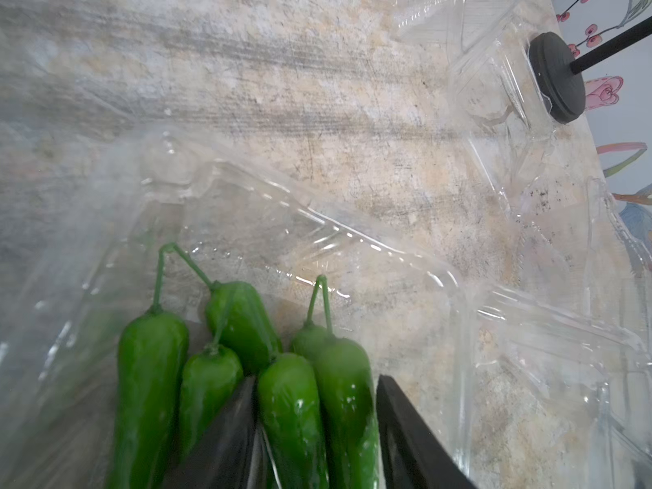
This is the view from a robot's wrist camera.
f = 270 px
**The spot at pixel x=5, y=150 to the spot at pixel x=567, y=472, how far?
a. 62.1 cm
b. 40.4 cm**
b

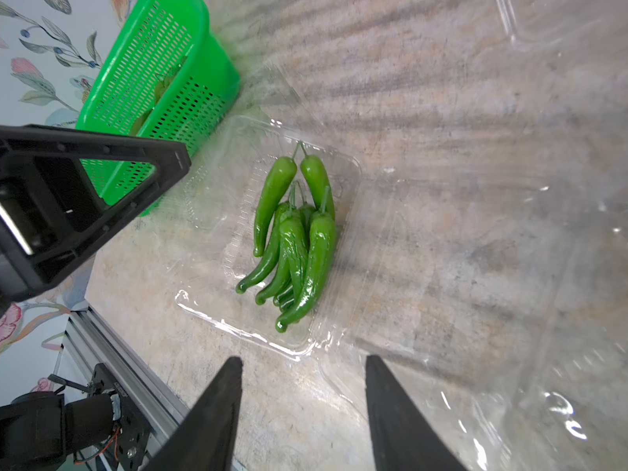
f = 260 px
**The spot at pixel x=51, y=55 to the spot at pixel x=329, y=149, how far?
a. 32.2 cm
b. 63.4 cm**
b

